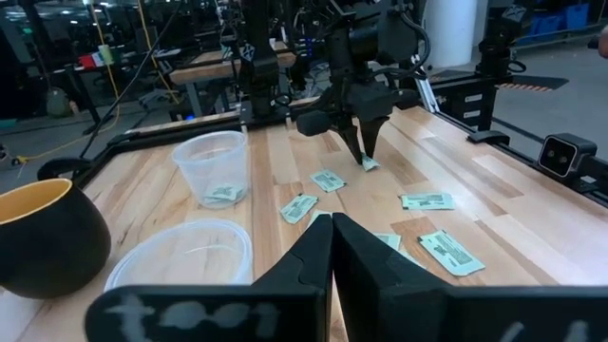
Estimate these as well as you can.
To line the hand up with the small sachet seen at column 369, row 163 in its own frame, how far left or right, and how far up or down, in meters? Right: 0.091 meters, down: 0.100 meters
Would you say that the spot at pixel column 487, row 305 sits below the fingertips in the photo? Yes
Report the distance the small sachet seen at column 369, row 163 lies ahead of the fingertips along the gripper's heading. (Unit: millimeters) Around 380 millimeters
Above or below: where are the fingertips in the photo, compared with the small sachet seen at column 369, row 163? Below
